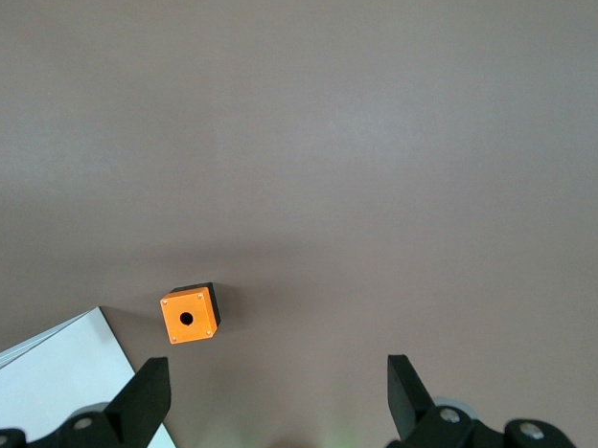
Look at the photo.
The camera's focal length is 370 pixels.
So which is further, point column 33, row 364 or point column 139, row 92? Point column 139, row 92.
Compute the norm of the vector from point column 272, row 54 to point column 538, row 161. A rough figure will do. Roughly 19 inches.
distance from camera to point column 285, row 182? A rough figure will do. Roughly 25 inches.
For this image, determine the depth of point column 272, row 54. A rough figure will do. Roughly 24 inches.
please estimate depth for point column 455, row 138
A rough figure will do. Roughly 24 inches.
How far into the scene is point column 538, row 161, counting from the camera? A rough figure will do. Roughly 24 inches.
